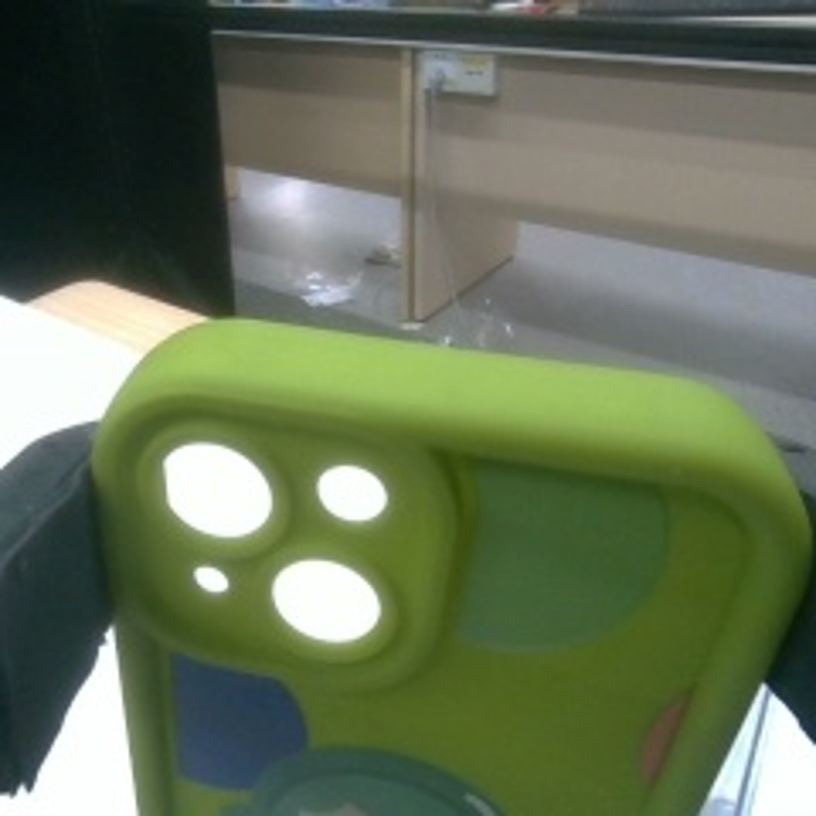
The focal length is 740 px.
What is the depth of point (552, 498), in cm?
7.7
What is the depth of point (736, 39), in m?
1.112
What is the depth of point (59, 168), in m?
1.407
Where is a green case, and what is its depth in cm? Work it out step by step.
Pixel: (457, 552)
Edges: (107, 567), (807, 567)
Apparent size = 807 - 107 = 700 px
Real size: about 7.7 cm
Depth = focal length * real size / apparent size = 740 * 7.7 / 700 = 8.1 cm
